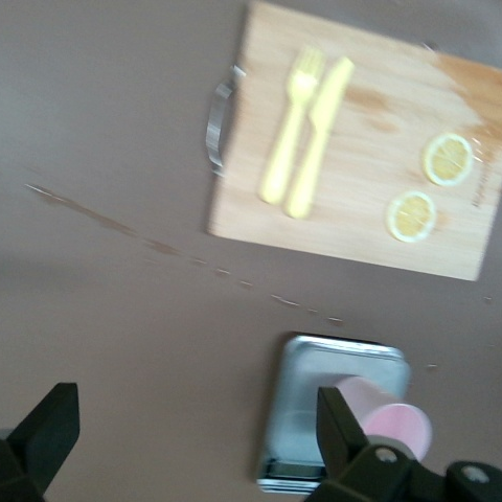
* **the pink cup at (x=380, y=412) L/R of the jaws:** Right
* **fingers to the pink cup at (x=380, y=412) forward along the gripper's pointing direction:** 20.3 cm
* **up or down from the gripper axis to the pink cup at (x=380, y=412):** Down
